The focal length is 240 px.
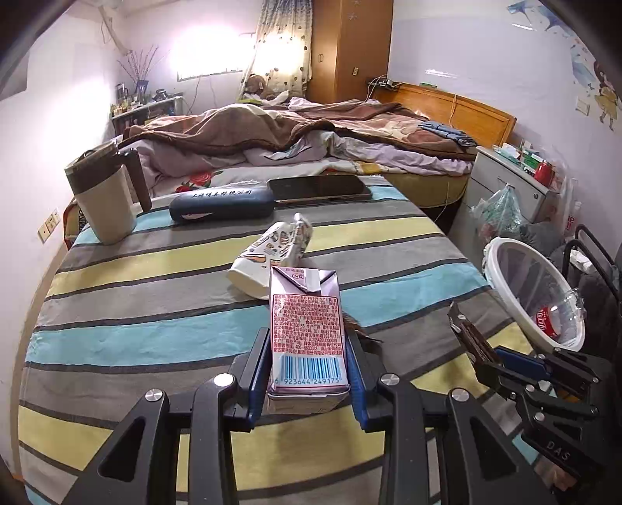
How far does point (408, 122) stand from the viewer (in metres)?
1.076

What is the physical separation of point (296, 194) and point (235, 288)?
183 mm

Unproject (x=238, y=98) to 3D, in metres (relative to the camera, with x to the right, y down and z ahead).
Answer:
(-0.734, -1.845, 1.956)

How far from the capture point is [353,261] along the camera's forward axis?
0.252m

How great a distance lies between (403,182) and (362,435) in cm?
90.1

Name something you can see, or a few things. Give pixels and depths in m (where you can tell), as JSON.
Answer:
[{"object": "wooden wardrobe", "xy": [350, 46]}, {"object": "unmade bed", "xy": [311, 136], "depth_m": 0.740}, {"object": "milk carton", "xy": [306, 330], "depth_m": 0.105}, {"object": "table", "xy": [155, 295], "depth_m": 0.202}, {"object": "wooden headboard", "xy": [459, 106], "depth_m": 1.043}]

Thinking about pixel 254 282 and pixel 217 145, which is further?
pixel 217 145

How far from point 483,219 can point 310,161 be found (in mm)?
764

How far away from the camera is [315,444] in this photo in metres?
0.126

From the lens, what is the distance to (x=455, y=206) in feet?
3.308

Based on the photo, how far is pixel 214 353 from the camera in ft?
0.554

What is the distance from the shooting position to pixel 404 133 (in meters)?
1.047

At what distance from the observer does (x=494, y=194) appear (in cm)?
73.7

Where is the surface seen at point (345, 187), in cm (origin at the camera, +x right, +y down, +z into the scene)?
(5.9, -13.7, 36.2)

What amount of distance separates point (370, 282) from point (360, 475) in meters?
0.174

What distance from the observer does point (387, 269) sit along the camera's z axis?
0.803 feet

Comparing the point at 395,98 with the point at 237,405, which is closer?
the point at 237,405

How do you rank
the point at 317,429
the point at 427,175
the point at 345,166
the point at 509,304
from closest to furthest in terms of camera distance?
1. the point at 317,429
2. the point at 509,304
3. the point at 345,166
4. the point at 427,175
